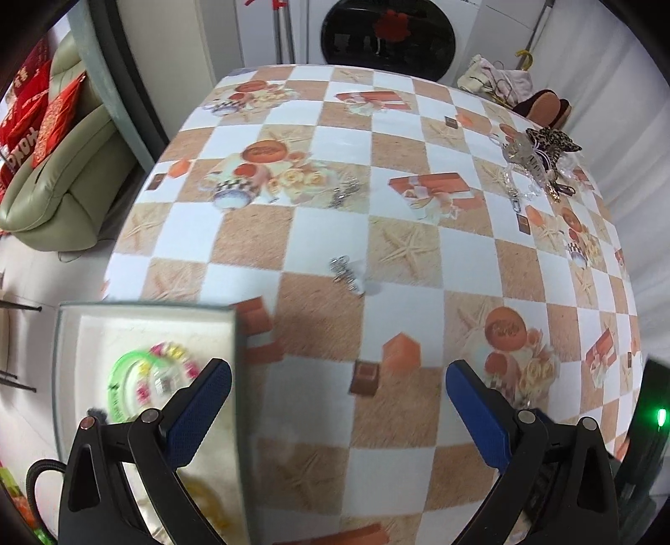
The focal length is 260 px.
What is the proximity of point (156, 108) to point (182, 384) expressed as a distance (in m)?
0.97

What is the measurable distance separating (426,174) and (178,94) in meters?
0.86

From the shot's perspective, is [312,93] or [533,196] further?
[312,93]

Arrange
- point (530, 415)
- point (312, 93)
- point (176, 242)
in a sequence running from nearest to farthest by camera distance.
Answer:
point (530, 415) → point (176, 242) → point (312, 93)

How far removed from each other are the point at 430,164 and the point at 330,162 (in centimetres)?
11.3

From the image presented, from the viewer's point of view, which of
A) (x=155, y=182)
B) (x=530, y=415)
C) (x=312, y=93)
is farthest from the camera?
(x=312, y=93)

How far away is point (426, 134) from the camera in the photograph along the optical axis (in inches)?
10.84

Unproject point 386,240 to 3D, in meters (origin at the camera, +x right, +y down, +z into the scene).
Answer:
(0.042, -0.039, 0.217)

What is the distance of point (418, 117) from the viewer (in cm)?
28.6

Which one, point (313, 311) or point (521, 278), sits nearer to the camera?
point (313, 311)

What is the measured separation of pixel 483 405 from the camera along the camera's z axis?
0.07 meters

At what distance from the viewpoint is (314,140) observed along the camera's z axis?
0.26 metres

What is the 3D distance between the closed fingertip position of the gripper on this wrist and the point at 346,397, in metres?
0.06

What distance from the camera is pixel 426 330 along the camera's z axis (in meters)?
0.19

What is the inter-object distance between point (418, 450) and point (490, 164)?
0.34 meters

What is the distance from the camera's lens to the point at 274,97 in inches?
11.25

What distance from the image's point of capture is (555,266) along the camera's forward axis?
22.5 cm

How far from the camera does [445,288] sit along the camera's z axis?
0.674 ft

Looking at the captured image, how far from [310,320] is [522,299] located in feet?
0.67

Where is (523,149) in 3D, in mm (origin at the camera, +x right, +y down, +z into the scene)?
(265, -196, 259)

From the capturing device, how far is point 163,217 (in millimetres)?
213

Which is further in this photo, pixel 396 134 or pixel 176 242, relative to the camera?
pixel 396 134

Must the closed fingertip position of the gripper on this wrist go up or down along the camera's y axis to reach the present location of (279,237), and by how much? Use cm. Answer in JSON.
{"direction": "up", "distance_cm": 7.6}

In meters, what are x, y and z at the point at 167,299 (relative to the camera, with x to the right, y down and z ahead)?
(-0.147, 0.011, 0.187)

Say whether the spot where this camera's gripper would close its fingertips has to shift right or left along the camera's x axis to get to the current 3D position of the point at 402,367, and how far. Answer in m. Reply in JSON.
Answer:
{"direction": "right", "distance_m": 0.048}

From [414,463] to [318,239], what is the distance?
0.644 ft

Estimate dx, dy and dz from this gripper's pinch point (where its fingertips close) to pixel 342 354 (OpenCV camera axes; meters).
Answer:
(0.004, 0.015, 0.053)
